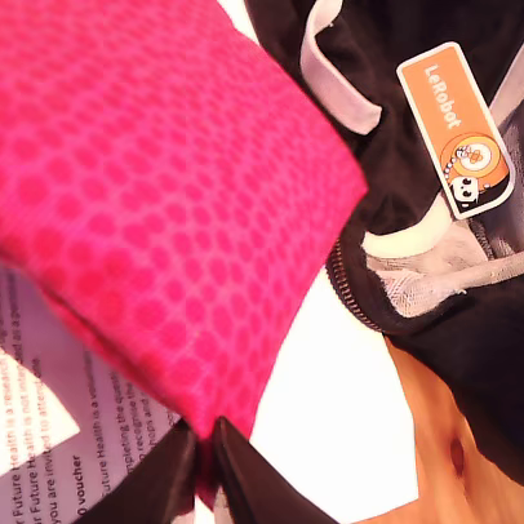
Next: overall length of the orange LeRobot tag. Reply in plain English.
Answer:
A ruler laid along the orange LeRobot tag would read about 99 millimeters.
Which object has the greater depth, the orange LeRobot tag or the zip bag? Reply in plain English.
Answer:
Measured from the camera, the farther of the orange LeRobot tag and the zip bag is the orange LeRobot tag.
